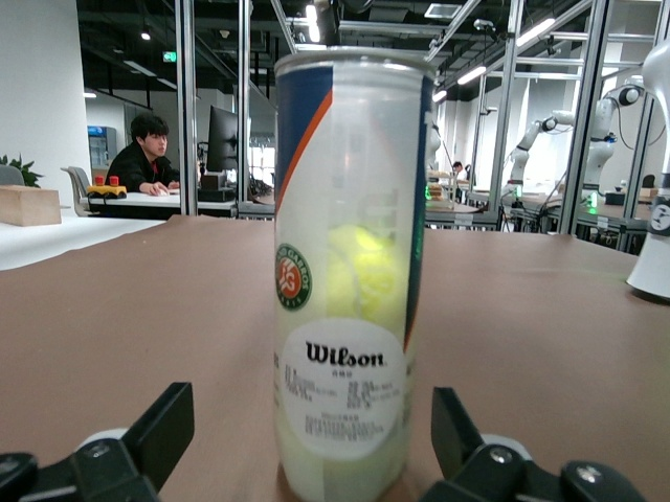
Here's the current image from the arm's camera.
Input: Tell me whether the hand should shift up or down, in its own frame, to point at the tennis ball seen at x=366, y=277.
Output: It's up in the gripper's frame.
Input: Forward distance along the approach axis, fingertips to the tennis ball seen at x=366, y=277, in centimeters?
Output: 1.3 centimeters from the fingertips.
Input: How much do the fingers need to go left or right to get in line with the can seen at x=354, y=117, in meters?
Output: Just about 0.017 meters to the right.
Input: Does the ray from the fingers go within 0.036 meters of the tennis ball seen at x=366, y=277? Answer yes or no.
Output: No
